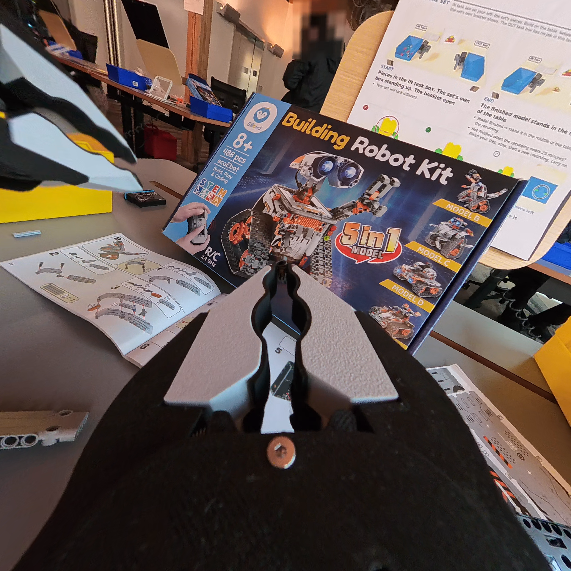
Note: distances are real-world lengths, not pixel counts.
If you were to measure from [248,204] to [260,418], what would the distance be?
22.2cm

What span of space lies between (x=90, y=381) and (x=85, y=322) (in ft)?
0.211

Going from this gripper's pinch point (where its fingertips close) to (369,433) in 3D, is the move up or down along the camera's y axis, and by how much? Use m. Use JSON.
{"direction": "down", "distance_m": 0.046}

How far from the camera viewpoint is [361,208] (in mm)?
241

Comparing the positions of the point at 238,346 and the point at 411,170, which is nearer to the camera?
the point at 238,346

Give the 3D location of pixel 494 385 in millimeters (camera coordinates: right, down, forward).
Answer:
(272, 130, 312)

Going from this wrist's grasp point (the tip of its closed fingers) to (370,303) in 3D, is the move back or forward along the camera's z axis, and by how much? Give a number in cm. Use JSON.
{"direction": "forward", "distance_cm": 6.8}

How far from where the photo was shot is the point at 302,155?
274mm

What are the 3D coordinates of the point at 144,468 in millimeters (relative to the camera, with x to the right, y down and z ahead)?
(-28, 37, 48)

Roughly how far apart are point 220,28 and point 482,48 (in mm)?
6729

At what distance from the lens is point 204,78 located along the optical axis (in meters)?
2.870

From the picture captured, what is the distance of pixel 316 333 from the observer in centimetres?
8.5

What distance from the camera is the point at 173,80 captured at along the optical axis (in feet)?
6.456

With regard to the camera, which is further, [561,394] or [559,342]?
[559,342]

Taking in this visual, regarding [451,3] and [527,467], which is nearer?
[527,467]

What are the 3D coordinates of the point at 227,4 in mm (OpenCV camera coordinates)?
(-1061, -5128, 4373)

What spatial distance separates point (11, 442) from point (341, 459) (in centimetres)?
19.1

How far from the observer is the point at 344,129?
265mm

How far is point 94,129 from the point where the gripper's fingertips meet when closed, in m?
0.179

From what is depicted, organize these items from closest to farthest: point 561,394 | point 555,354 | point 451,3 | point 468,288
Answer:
point 451,3
point 561,394
point 555,354
point 468,288

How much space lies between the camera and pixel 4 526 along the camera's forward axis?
118 millimetres

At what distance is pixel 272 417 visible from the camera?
0.196m

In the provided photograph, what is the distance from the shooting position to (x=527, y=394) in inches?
12.49

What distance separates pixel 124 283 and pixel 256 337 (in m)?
0.235

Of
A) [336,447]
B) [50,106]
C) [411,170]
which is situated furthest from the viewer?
[411,170]

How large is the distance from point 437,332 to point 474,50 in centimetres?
36.3

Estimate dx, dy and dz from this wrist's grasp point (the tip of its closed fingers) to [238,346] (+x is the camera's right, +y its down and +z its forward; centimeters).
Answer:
(-1.4, 3.4, -7.3)
